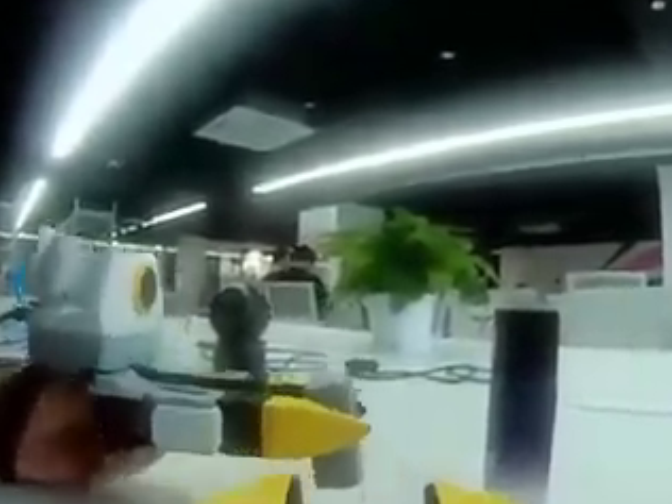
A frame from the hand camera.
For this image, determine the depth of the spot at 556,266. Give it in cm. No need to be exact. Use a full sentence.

In camera coordinates, the spot at 556,266 has a depth of 458 cm.

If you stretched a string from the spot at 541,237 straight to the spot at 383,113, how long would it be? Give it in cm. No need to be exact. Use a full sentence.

The distance from the spot at 541,237 to the spot at 383,113 is 234 cm.

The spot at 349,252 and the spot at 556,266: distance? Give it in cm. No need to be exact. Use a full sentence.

The segment joining the spot at 349,252 and the spot at 556,266 has a length of 434 cm.

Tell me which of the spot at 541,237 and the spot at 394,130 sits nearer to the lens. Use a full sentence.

Measured from the camera, the closer of the spot at 541,237 and the spot at 394,130 is the spot at 394,130.

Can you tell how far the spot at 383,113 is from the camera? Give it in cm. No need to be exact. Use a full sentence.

Measured from the camera, the spot at 383,113 is 371 cm away.

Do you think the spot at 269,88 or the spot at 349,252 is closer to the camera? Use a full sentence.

Measured from the camera, the closer of the spot at 269,88 and the spot at 349,252 is the spot at 349,252.

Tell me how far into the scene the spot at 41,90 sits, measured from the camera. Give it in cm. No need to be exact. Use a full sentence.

The spot at 41,90 lies at roughly 309 cm from the camera.

